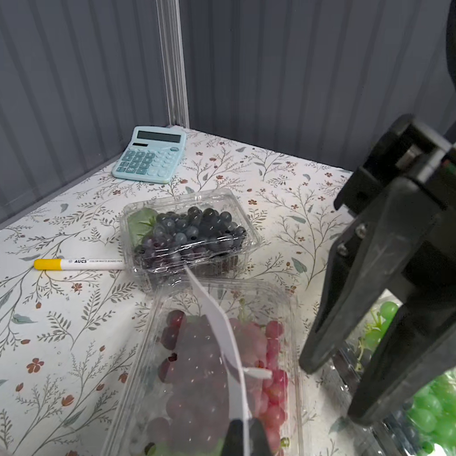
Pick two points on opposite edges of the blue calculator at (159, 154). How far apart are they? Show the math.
True size: about 12.1 cm
Edge pixels: (126, 150), (181, 158)
Apparent size = sqrt((181 - 126)^2 + (158 - 150)^2) = 56 px
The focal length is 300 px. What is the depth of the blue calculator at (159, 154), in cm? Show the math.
Depth = focal length * true size / apparent size = 300 * 12.1 / 56 = 64.8 cm
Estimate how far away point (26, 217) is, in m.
0.502
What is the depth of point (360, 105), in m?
0.621
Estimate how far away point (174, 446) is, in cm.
23.2
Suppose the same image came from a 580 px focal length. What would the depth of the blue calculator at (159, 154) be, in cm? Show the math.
Depth = focal length * true size / apparent size = 580 * 12.1 / 56 = 125.3 cm
